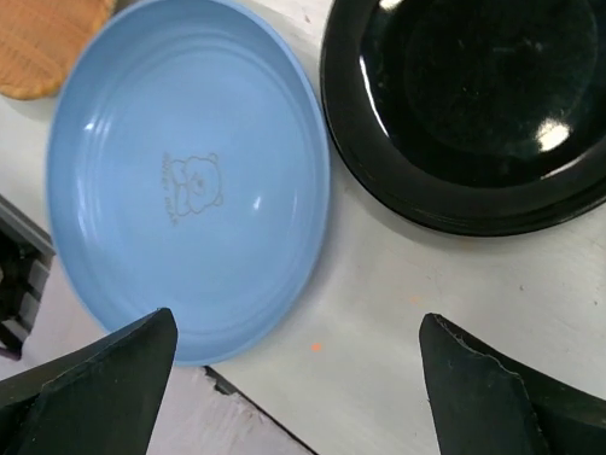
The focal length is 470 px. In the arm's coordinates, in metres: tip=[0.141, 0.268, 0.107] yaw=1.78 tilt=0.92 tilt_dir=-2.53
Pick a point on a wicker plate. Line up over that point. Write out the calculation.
Wicker plate: at (24, 29)
Where the gripper would land: (391, 295)
Gap right in the picture: about -0.256 m
Gap up in the picture: about 0.168 m
Picture right, in the arm's axes = (cos(yaw), sin(yaw)) = (cos(1.78), sin(1.78)) = (-0.208, 0.978)
Picture up, in the arm's axes = (-sin(yaw), cos(yaw)) = (-0.978, -0.208)
Move = gap right * picture right + gap up * picture up = -0.256 * (-0.208, 0.978) + 0.168 * (-0.978, -0.208) = (-0.111, -0.285) m
Target = tip + move = (0.141, 0.268) + (-0.111, -0.285) = (0.030, -0.017) m
Distance to move = sqrt((-0.111)^2 + (-0.285)^2) = 0.306 m
Lined up before moving (within 0.02 m)? 0.306 >= 0.02, so no
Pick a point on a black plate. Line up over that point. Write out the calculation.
Black plate: at (497, 103)
Where the gripper would land: (391, 295)
Gap right in the picture: about 0.048 m
Gap up in the picture: about 0.086 m
Picture right, in the arm's axes = (cos(yaw), sin(yaw)) = (cos(1.78), sin(1.78)) = (-0.208, 0.978)
Picture up, in the arm's axes = (-sin(yaw), cos(yaw)) = (-0.978, -0.208)
Move = gap right * picture right + gap up * picture up = 0.048 * (-0.208, 0.978) + 0.086 * (-0.978, -0.208) = (-0.094, 0.029) m
Target = tip + move = (0.141, 0.268) + (-0.094, 0.029) = (0.047, 0.297) m
Distance to move = sqrt((-0.094)^2 + 0.029^2) = 0.098 m
Lined up before moving (within 0.02 m)? 0.098 >= 0.02, so no
